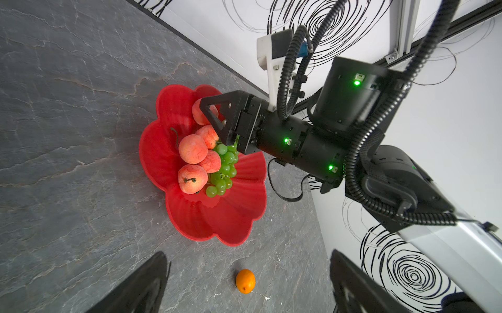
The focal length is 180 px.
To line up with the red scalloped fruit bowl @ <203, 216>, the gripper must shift left.
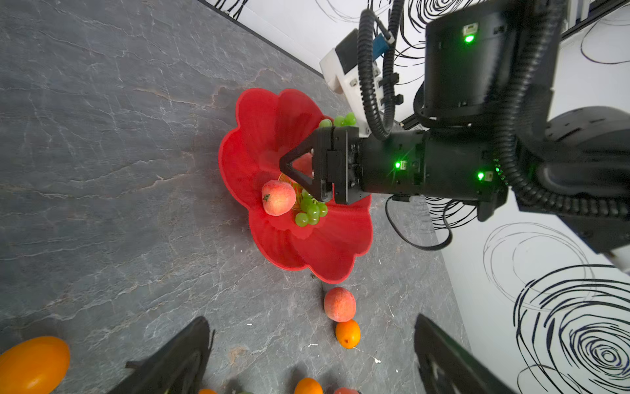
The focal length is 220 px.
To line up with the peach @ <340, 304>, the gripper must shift right.
